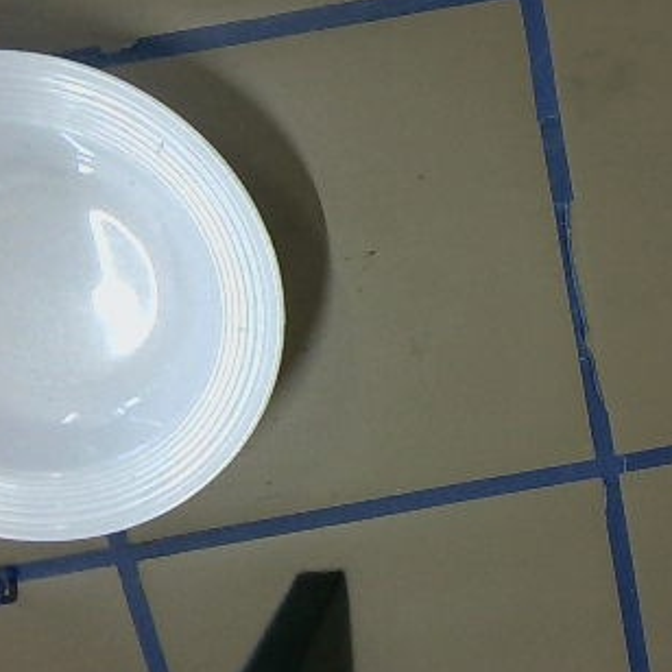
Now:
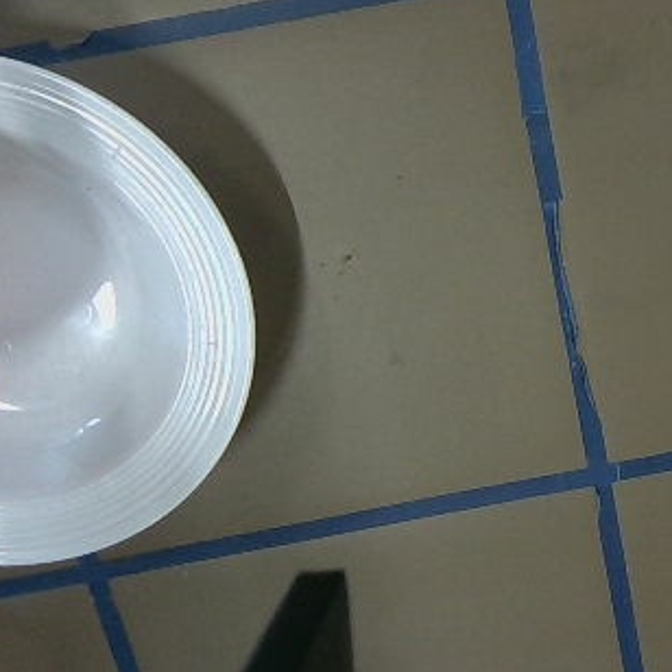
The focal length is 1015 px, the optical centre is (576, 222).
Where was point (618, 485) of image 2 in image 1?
[625, 477]
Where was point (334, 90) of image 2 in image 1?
[362, 95]
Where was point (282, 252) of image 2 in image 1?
[310, 246]
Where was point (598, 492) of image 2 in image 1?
[606, 483]
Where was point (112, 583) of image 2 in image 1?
[140, 566]
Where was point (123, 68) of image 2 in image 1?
[167, 71]
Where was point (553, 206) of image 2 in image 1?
[564, 206]
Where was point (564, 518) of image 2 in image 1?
[572, 508]
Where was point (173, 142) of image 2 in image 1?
[211, 142]
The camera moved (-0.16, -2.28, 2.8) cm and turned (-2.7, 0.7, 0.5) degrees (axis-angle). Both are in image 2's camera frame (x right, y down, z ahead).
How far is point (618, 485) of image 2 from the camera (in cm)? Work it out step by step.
Same point in image 1: (625, 477)
Lens distortion: small
With the camera's turn undone = (625, 477) rotated by (2.7, -0.7, -0.5) degrees = (614, 426)
Disparity in y = 426 - 485 = -59 px
Pixels from centre = 426 - 222 = 204 px
Depth = (focal length * move down - pixels from centre * move ahead) / disparity = (1015 * (-2.28) - 204 * 2.8) / (-59) = (-2314.2 - 571.2) / (-59) = -2885.4 / (-59) = 48.9 cm
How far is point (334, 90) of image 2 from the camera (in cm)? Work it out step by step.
Same point in image 1: (362, 95)
Lens distortion: small
With the camera's turn undone = (362, 95) rotated by (2.7, -0.7, -0.5) degrees = (346, 48)
Disparity in y = 48 - 90 = -42 px
Pixels from centre = 48 - 222 = -174 px
Depth = (focal length * move down - pixels from centre * move ahead) / disparity = (1015 * (-2.28) - (-174) * 2.8) / (-42) = (-2314.2 - (-487.2)) / (-42) = -1827 / (-42) = 43.5 cm
